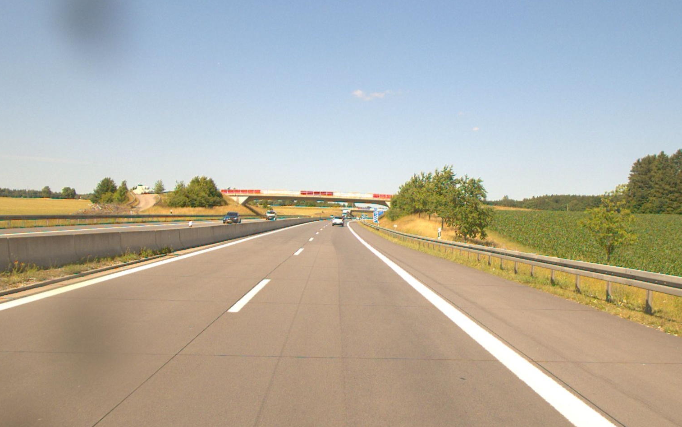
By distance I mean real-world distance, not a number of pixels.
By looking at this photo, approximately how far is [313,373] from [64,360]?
2645 millimetres

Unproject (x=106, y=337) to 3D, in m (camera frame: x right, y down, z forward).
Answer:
(-2.89, 1.45, 9.00)

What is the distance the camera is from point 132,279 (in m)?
16.9

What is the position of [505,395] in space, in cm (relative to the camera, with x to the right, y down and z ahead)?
(147, 155, 649)

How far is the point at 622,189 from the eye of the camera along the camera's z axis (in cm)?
3890

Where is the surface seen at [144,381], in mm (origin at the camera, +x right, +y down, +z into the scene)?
(-1834, 1491, 6830)

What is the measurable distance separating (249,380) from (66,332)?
360cm

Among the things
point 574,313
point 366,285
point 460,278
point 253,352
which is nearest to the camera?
point 253,352

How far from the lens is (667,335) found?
1003cm

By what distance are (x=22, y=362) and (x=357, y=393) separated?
11.9 ft

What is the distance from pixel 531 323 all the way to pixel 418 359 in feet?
11.6

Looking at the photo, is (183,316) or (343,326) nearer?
(343,326)

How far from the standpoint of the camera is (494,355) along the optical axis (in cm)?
836

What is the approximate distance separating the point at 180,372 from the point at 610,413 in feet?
13.2

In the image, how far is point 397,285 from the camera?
55.2ft

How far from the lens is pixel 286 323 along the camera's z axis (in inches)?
408

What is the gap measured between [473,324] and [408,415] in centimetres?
512

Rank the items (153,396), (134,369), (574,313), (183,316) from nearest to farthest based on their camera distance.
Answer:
(153,396) → (134,369) → (183,316) → (574,313)

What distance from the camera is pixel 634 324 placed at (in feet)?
36.3

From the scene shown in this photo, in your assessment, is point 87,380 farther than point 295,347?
No

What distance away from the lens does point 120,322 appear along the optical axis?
10.3m

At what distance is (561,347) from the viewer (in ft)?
29.1

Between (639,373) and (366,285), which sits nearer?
(639,373)
